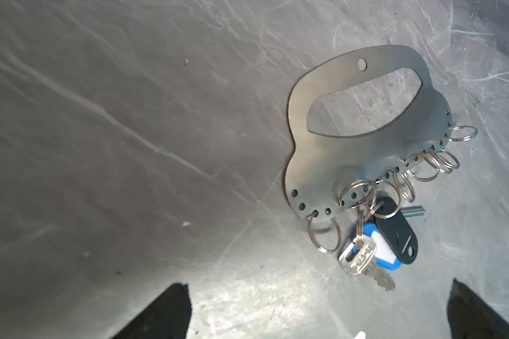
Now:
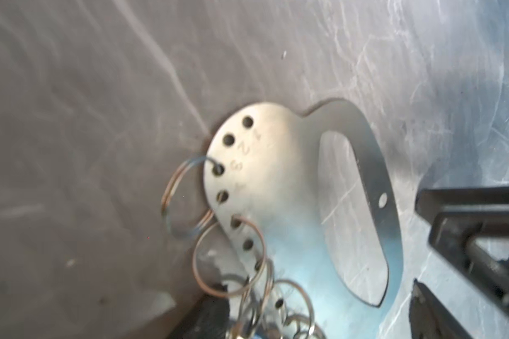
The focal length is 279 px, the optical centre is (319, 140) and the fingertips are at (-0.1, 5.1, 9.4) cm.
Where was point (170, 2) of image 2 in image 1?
[81, 65]
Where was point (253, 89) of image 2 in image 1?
[170, 98]
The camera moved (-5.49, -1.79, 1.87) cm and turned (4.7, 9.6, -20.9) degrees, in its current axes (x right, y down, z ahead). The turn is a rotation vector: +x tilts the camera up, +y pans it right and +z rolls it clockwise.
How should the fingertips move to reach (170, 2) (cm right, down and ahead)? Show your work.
Match in image 1: (81, 65)
Lens distortion: small
With the camera's turn undone = (81, 65) rotated by (-4.7, -9.6, 20.9) degrees = (45, -20)
Shift in x = 45 - 170 = -125 px
Pixels from centre = 45 - 319 = -274 px
Depth = (focal length * move right - pixels from centre * move ahead) / shift = (279 * (-5.49) - (-274) * 1.87) / (-125) = (-1531.71 - (-512.38)) / (-125) = -1019.33 / (-125) = 8.2 cm
Right of the camera ~ -4.3 cm
Down from the camera ~ -3.8 cm
From the fingertips = (right, down, depth) - fingertips = (-4.3, -3.8, 8.2) - (-0.1, 5.1, 9.4) = (-4.2, -8.9, -1.2) cm
Between the fingers? no
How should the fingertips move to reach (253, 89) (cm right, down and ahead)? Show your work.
Match in image 1: (170, 98)
Lens distortion: small
With the camera's turn undone = (170, 98) rotated by (-4.7, -9.6, 20.9) degrees = (132, 54)
Shift in x = 132 - 253 = -121 px
Pixels from centre = 132 - 319 = -187 px
Depth = (focal length * move right - pixels from centre * move ahead) / shift = (279 * (-5.49) - (-187) * 1.87) / (-121) = (-1531.71 - (-349.69)) / (-121) = -1182.02 / (-121) = 9.8 cm
Right of the camera = (x - centre x) * depth / focal length = (253 - 319) * 9.8 / 279 = -2.3 cm
Down from the camera = (y - centre y) * depth / focal length = (89 - 140) * 9.8 / 279 = -1.8 cm
From the fingertips = (right, down, depth) - fingertips = (-2.3, -1.8, 9.8) - (-0.1, 5.1, 9.4) = (-2.2, -6.9, 0.4) cm
Between the fingers? no
